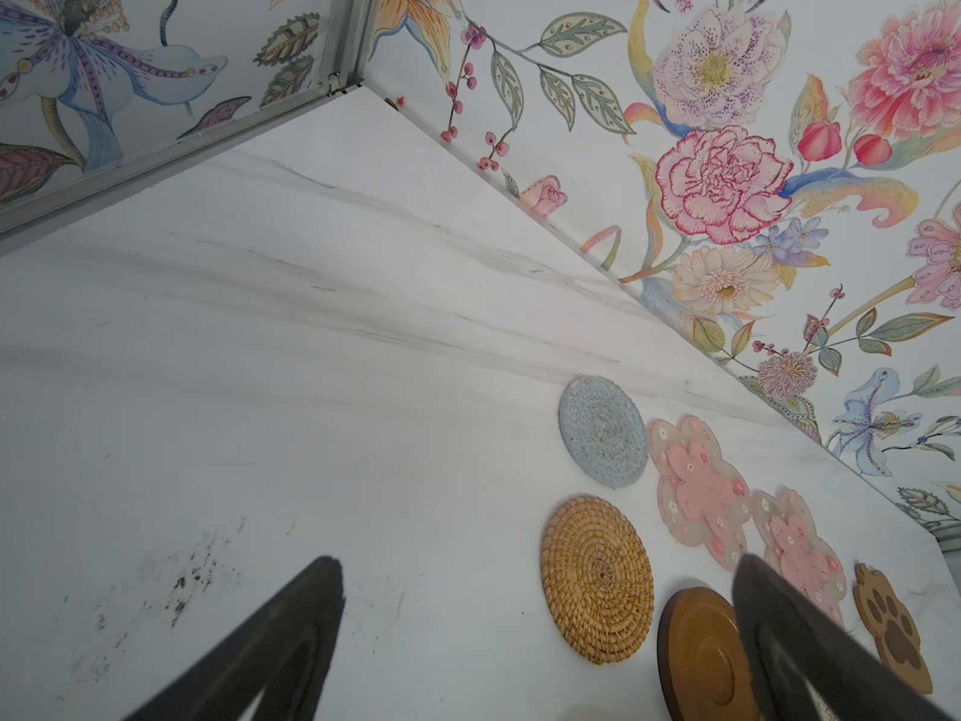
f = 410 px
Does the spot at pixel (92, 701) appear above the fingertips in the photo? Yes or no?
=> No.
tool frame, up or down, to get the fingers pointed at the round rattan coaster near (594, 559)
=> To aim directly at the round rattan coaster near (594, 559), the end effector must shift, in its own frame, down.
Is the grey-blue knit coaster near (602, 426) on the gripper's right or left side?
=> That's right.
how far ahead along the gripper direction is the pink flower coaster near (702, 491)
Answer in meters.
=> Roughly 0.257 m.
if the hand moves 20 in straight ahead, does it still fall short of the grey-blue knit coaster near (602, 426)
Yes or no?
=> no
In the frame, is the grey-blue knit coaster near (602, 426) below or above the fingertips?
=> The grey-blue knit coaster near (602, 426) appears above the fingertips in the frame.
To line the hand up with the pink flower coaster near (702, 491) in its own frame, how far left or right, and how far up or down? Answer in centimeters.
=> Aligning the claw with the pink flower coaster near (702, 491) in the gripper frame takes 17.7 cm to the right and 22.8 cm down.
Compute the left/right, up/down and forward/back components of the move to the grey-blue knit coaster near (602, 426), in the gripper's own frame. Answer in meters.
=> You'd move 0.065 m to the right, 0.148 m down and 0.256 m forward.
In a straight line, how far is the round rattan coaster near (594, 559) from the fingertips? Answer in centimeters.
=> Close to 24.5 cm.
